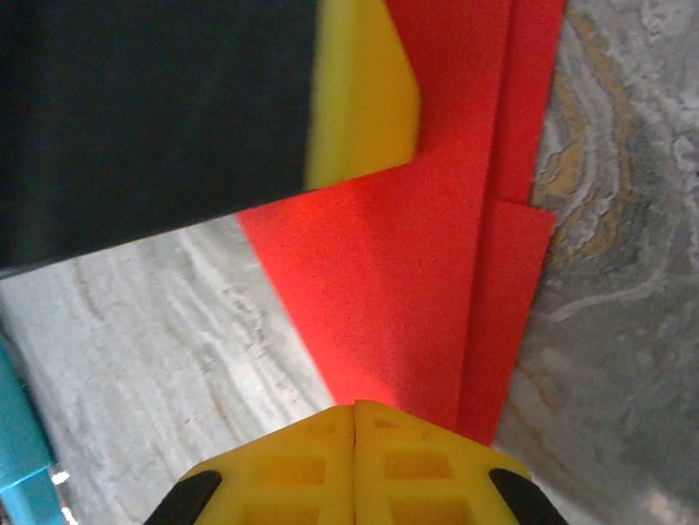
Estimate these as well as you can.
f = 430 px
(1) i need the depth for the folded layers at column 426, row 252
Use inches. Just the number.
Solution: 4
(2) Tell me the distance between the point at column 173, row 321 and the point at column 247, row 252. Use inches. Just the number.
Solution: 2
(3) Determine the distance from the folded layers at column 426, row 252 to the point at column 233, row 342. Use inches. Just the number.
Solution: 3
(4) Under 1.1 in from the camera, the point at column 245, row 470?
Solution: No
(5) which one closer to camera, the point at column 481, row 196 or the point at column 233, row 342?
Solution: point at column 481, row 196
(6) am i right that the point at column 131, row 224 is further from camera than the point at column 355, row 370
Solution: No
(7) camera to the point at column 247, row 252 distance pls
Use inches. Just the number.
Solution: 5
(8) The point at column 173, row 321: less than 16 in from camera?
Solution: Yes
